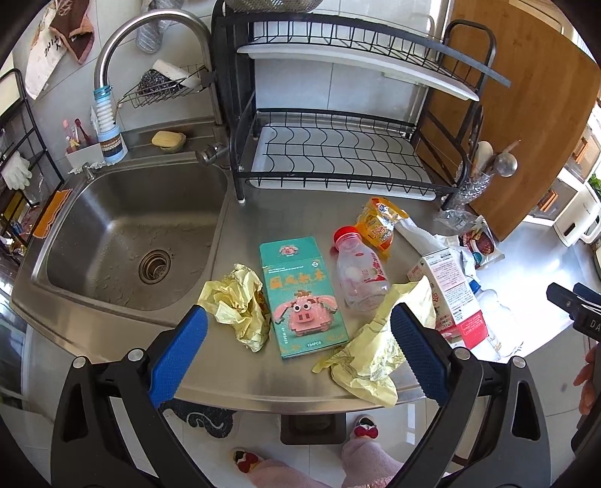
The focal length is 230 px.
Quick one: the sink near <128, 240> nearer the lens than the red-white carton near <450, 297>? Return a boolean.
false
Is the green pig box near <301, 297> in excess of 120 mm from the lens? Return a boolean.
true
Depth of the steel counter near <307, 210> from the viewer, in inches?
15.8 in
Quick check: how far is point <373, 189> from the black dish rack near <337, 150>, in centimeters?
11.9 cm
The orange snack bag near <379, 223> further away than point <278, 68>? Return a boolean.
false
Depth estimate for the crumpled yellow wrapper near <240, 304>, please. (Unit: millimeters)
258 mm
